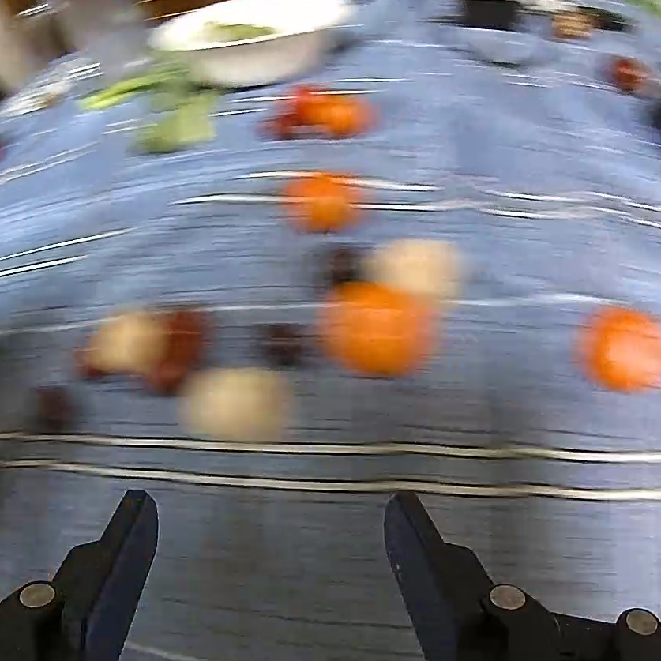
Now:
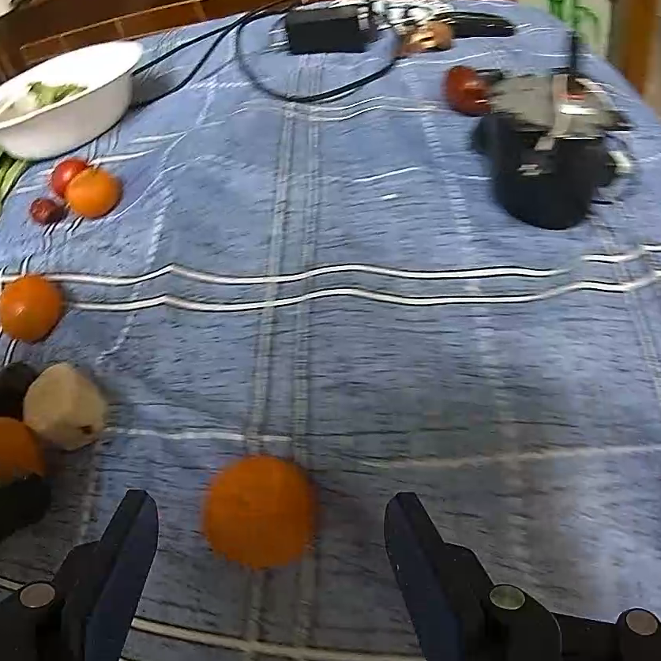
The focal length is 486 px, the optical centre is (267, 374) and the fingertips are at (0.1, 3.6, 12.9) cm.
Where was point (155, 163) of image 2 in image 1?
[390, 99]
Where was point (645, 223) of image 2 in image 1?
out of view
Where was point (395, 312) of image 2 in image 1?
[649, 230]
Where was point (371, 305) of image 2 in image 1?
[633, 224]
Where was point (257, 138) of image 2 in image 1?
[491, 90]
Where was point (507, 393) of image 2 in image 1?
out of view
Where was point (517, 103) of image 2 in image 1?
out of view
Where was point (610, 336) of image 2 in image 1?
out of view
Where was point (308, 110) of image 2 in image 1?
[508, 74]
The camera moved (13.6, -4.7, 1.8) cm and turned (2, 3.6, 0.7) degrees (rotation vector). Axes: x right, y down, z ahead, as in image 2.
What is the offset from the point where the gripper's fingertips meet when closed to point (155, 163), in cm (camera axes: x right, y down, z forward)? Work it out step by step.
Same point in image 1: (390, 99)
Lens distortion: too large to triangulate
Estimated depth ≈ 25.5 cm
Right of the camera ≈ -6.4 cm
Down from the camera ≈ -12.1 cm
Offset = (right, down, depth) − fingertips = (-6.4, -12.1, 25.5) − (0.1, 3.6, 12.9) = (-6.5, -15.7, 12.6) cm
Between the fingers? no
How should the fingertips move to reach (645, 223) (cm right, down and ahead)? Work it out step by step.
Same point in image 1: out of view, so can't triangulate
Estimated depth ≈ 16.5 cm
Right of the camera ≈ 17.4 cm
Down from the camera ≈ -7.0 cm
Offset = (right, down, depth) − fingertips = (17.4, -7.0, 16.5) − (0.1, 3.6, 12.9) = (17.3, -10.6, 3.6) cm
Between the fingers? no
